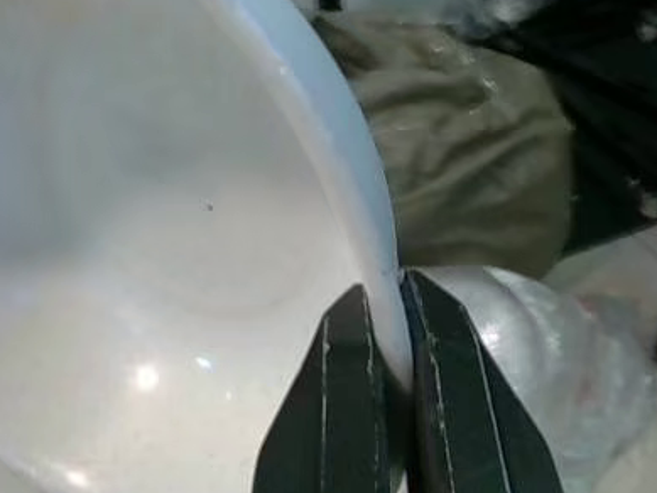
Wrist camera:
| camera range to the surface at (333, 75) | 3 in. |
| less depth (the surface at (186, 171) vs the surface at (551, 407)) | The surface at (186, 171). |
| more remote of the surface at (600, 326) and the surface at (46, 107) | The surface at (600, 326). |
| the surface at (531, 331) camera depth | 31 in. |
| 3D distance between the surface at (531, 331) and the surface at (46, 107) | 29 in. |
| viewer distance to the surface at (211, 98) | 5 in. |
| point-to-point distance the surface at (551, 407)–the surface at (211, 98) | 30 in. |
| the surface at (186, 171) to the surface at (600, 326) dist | 34 in. |
